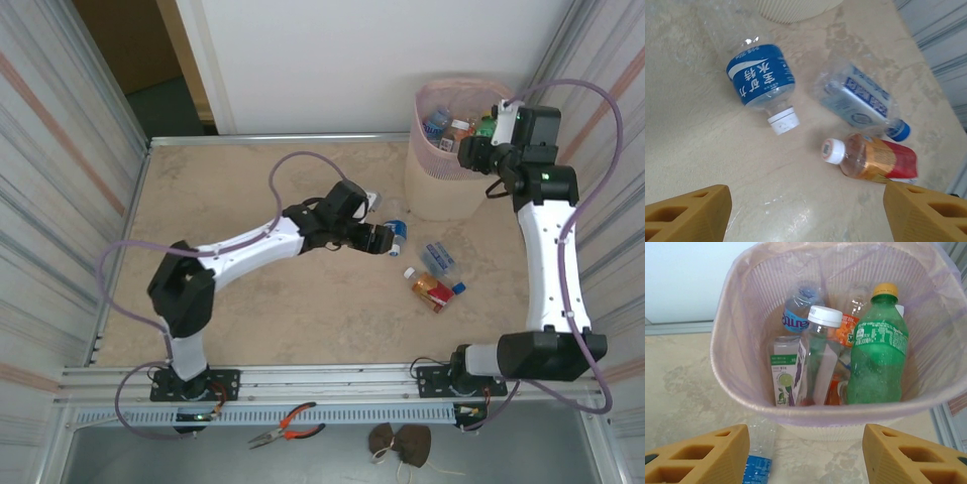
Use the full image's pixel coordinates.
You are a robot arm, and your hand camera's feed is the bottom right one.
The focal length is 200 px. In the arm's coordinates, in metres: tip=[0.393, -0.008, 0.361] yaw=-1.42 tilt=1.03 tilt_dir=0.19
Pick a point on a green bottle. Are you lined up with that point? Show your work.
Green bottle: pixel (879, 358)
Going straight down, the gripper lands at: (820, 472)
Offset right in the picture: about 0.071 m
Offset up in the picture: about 0.092 m
Picture right, in the arm's axes = (cos(yaw), sin(yaw)) = (cos(-1.42), sin(-1.42)) = (0.150, -0.989)
Picture up, in the arm's axes = (-sin(yaw), cos(yaw)) = (0.989, 0.150)
Move = offset right * picture right + offset up * picture up = 0.071 * (0.150, -0.989) + 0.092 * (0.989, 0.150) = (0.102, -0.056) m
New position = tip + move = (0.393, -0.008) + (0.102, -0.056) = (0.495, -0.064) m
Length of the move = sqrt(0.102^2 + (-0.056)^2) = 0.116 m
Lined up (within 0.02 m)? 0.116 >= 0.02, so no
